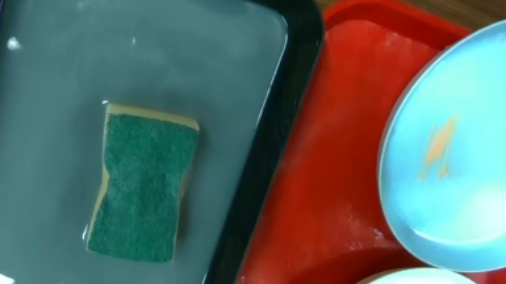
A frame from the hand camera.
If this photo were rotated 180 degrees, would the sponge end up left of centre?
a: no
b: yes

a

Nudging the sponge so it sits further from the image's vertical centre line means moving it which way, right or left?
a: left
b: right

a

